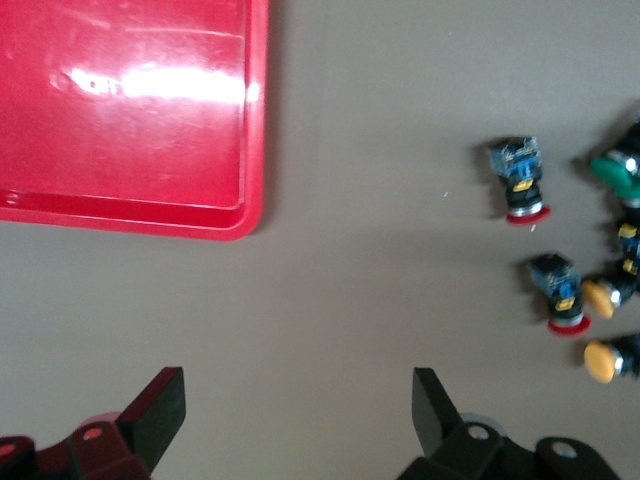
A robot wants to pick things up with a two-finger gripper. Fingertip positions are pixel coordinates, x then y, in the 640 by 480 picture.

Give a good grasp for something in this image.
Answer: [[474, 195], [556, 162]]

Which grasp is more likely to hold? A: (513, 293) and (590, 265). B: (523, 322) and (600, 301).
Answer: A

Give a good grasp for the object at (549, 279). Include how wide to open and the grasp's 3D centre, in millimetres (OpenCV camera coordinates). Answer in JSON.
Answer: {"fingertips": [[547, 330], [571, 251]], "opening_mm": 90, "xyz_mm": [243, 49, 396]}

